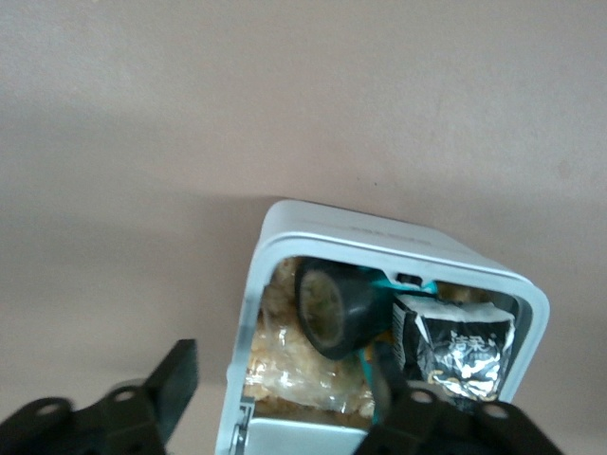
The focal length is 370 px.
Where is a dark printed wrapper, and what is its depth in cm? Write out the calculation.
Position in the image: (451, 345)
Endpoints: (396, 343), (509, 354)
Size in pixels = sqrt((509 - 396)^2 + (354 - 343)^2) = 114 px
Real size ≈ 5.3 cm
Distance = focal length * real size / size in pixels = 370 * 5.3 / 114 = 17.2 cm
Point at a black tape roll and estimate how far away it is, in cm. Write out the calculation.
Position in the image: (344, 312)
Endpoints: (297, 309), (391, 309)
Size in pixels = 391 - 297 = 94 px
Real size ≈ 4.7 cm
Distance = focal length * real size / size in pixels = 370 * 4.7 / 94 = 18.5 cm
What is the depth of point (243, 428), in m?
0.188
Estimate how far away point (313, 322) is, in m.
0.186
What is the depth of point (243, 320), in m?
0.167
